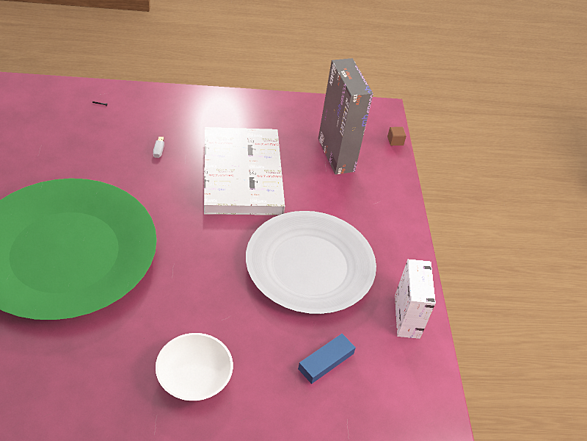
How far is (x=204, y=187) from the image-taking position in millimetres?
1097

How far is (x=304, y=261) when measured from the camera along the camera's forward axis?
1039 millimetres

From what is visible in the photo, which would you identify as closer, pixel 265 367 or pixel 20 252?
pixel 265 367

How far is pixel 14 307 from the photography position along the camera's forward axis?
91.6 cm

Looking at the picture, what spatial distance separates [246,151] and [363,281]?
1.017 ft

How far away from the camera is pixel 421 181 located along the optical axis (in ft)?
7.711

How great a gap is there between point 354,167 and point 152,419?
0.540m

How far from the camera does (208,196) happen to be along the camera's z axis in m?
1.084

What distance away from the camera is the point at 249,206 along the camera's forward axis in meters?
1.084

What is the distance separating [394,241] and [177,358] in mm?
388

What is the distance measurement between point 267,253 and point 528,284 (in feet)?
4.268

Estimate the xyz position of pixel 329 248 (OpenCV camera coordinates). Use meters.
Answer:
(0.055, 0.042, 1.062)

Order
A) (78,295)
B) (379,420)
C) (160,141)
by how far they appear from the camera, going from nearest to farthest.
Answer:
1. (379,420)
2. (78,295)
3. (160,141)

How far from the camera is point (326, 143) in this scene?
3.914 feet

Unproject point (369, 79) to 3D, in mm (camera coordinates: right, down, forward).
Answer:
(295, -549, 2711)

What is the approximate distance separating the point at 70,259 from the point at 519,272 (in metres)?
1.513

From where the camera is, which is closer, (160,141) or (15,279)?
(15,279)

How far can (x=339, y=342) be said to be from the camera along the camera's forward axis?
0.935 meters

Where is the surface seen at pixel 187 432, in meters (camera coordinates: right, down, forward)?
(-0.128, 0.257, 0.845)

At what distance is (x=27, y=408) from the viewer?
33.27 inches

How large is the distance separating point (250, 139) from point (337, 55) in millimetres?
1711

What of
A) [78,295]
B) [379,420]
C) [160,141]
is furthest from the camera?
[160,141]
